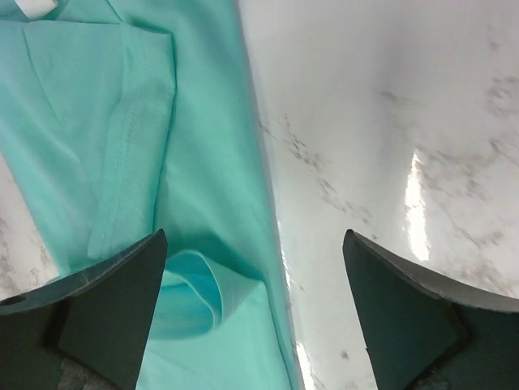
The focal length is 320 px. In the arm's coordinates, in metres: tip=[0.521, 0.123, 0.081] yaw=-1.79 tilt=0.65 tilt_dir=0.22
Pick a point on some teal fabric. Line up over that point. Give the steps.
Teal fabric: at (128, 134)
Where the gripper would land: (285, 200)
Offset right in the picture ≈ -0.103 m
Offset up in the picture ≈ 0.041 m
Picture right, in the arm's axes = (cos(yaw), sin(yaw)) = (cos(-1.79), sin(-1.79)) = (-0.217, -0.976)
Picture up, in the arm's axes = (-sin(yaw), cos(yaw)) = (0.976, -0.217)
Move = offset right · picture right + offset up · picture up = -0.103 · (-0.217, -0.976) + 0.041 · (0.976, -0.217) = (0.062, 0.092) m
Target = tip + move = (0.521, 0.123) + (0.062, 0.092) = (0.583, 0.215) m
Length of the move = √(0.062² + 0.092²) = 0.111 m
Already lined up (within 0.02 m)? 0.111 ≥ 0.02, so no
